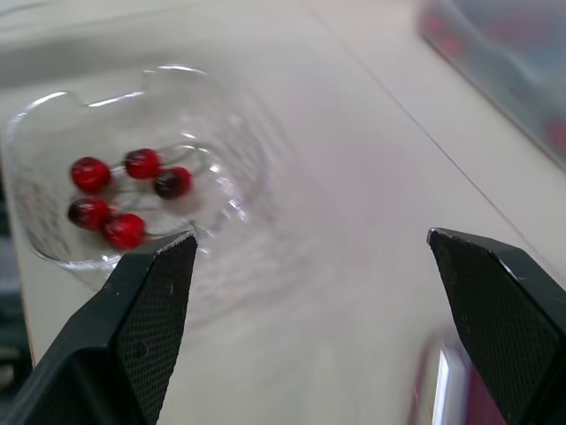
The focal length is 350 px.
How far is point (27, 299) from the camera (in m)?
0.237
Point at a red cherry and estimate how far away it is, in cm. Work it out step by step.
Location: (91, 176)
Opposite edges: (78, 160), (102, 188)
Size in pixels = sqrt((102 - 78)**2 + (188 - 160)**2) = 37 px
True size ~ 2.9 cm
Depth = focal length * true size / size in pixels = 350 * 2.9 / 37 = 27.4 cm
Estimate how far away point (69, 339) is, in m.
0.057
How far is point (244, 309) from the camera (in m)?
0.249
